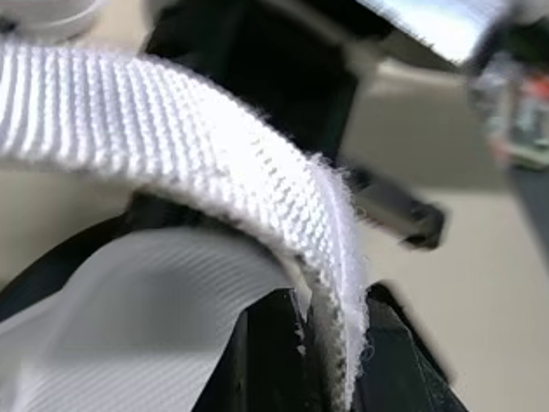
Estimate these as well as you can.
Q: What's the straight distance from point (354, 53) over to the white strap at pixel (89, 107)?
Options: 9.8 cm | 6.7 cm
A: 9.8 cm
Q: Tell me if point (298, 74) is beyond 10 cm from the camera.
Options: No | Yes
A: Yes
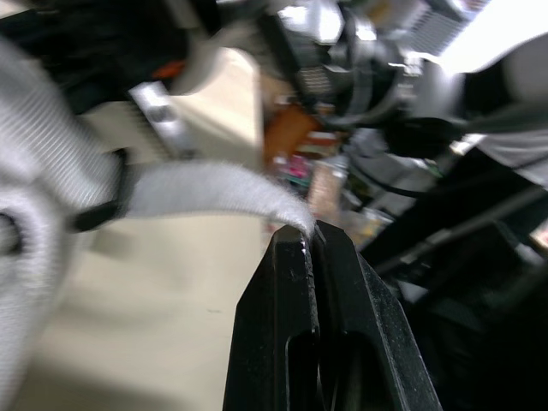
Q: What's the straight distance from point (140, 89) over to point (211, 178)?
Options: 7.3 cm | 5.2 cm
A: 5.2 cm
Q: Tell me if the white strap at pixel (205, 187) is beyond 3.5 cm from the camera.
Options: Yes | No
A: Yes
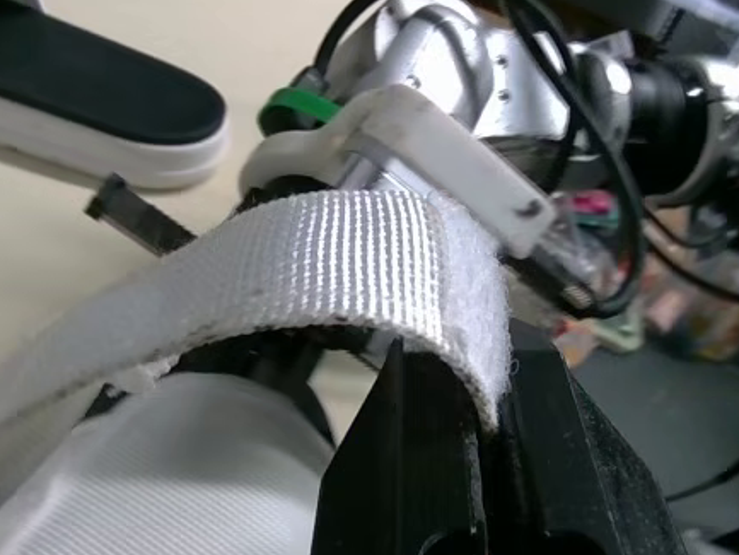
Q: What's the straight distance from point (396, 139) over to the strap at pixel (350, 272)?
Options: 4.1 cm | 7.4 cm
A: 7.4 cm
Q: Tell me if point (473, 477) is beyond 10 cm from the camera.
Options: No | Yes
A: No
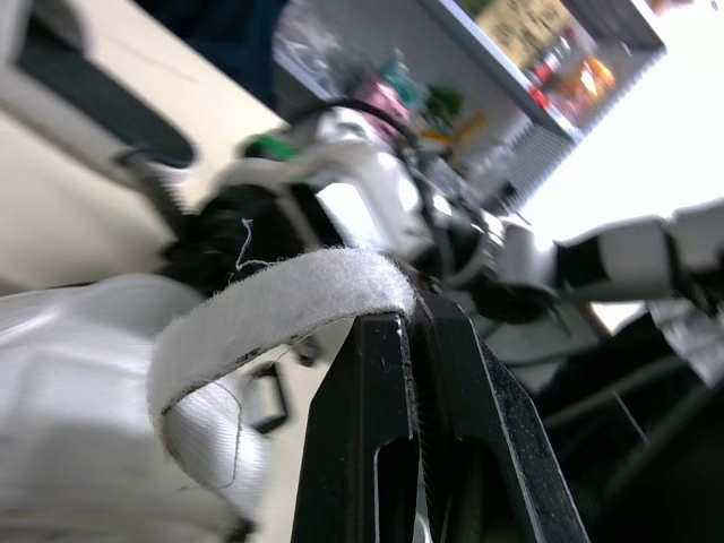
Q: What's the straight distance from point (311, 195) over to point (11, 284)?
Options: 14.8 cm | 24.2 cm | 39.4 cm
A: 14.8 cm
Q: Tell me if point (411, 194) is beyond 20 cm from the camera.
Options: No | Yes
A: No
